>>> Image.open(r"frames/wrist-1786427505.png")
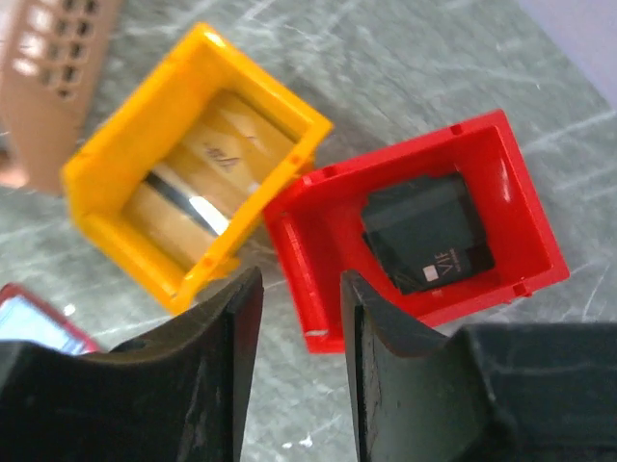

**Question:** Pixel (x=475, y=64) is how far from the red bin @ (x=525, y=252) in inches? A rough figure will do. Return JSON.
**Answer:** {"answer_in": 7}

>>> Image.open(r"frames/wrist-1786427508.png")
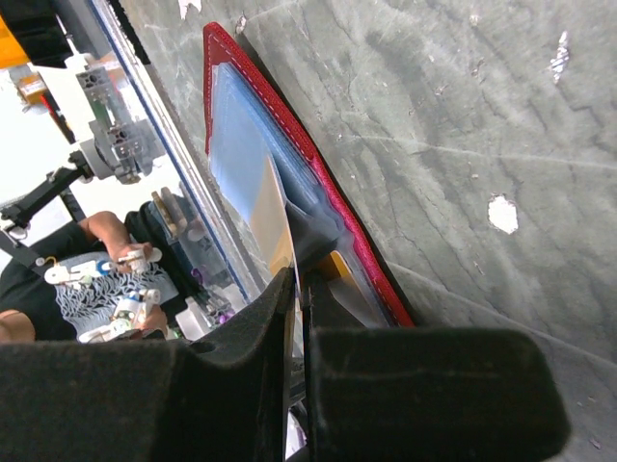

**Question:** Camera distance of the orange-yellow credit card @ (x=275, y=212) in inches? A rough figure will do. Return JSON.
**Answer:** {"answer_in": 6}

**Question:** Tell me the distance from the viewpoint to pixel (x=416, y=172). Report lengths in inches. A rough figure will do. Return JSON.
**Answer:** {"answer_in": 4}

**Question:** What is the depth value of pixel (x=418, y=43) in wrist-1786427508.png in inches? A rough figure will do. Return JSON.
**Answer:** {"answer_in": 3}

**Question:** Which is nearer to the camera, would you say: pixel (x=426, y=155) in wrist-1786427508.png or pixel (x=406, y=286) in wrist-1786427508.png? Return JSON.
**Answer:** {"answer": "pixel (x=426, y=155) in wrist-1786427508.png"}

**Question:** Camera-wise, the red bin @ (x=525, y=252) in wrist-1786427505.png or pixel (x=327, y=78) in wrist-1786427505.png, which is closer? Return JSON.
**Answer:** {"answer": "red bin @ (x=525, y=252) in wrist-1786427505.png"}

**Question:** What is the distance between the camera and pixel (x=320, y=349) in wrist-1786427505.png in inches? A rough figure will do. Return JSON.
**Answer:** {"answer_in": 11}

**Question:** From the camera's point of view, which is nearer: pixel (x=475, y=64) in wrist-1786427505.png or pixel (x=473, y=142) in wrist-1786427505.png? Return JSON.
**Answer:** {"answer": "pixel (x=473, y=142) in wrist-1786427505.png"}

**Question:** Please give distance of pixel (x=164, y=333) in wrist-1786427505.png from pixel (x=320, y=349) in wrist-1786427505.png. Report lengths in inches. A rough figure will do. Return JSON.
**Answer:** {"answer_in": 8}

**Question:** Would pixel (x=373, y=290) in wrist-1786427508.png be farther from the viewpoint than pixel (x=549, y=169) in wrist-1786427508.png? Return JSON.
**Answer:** {"answer": true}

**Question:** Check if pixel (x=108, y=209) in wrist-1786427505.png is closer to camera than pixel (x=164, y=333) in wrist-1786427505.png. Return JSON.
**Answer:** {"answer": false}

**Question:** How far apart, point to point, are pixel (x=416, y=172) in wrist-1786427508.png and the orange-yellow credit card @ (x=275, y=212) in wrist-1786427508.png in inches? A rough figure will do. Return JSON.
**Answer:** {"answer_in": 3}

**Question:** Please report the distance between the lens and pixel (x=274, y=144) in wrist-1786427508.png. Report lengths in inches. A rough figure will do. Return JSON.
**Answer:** {"answer_in": 5}

